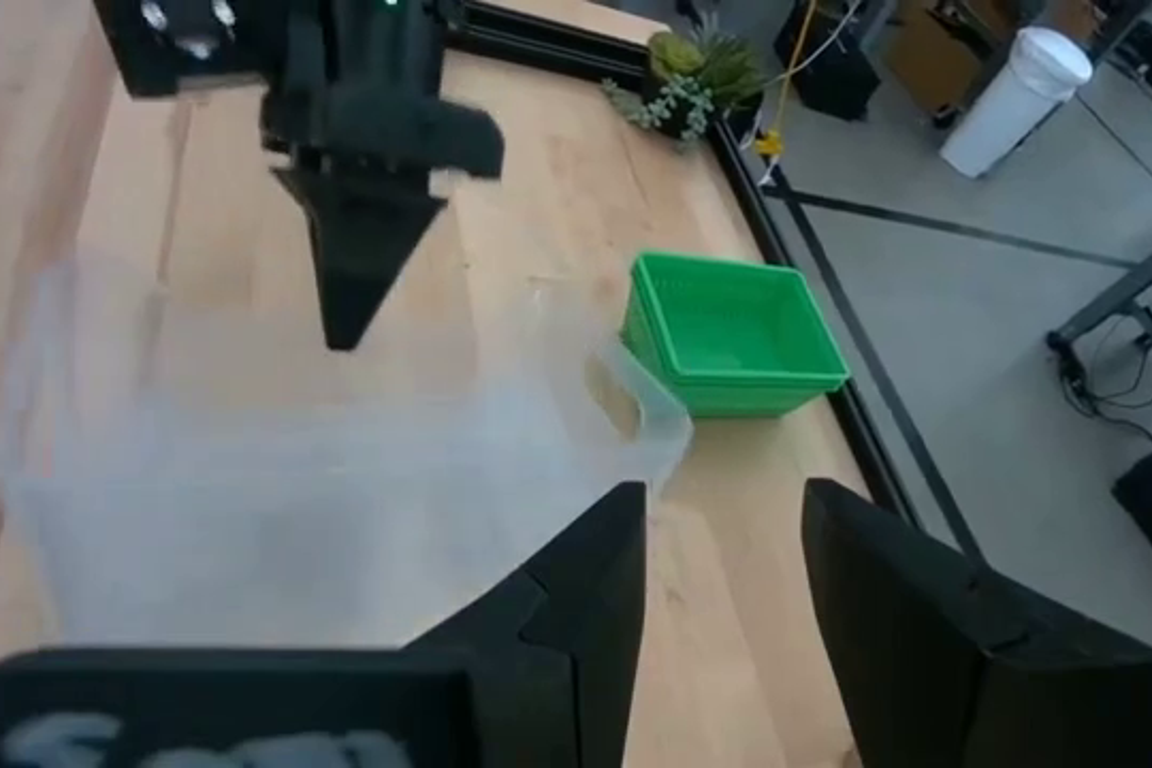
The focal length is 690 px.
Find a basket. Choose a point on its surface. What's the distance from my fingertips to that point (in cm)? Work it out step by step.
Where the fingertips would meet: at (723, 503), depth ≈ 10.9 cm
Basket: at (726, 331), depth ≈ 56.9 cm
Forward = object depth - fingertip depth = 56.9 - 10.9 = 46.0 cm
Right of the fingertips ≈ 4.7 cm
Down from the fingertips ≈ -6.3 cm
Straight-line distance = √(forward² + right² + down²) = √(46.0² + 4.7² + (-6.3)²) = 46.7 cm
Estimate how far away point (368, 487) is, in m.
0.39
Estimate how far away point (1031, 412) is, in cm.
225.7
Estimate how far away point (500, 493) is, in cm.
42.0
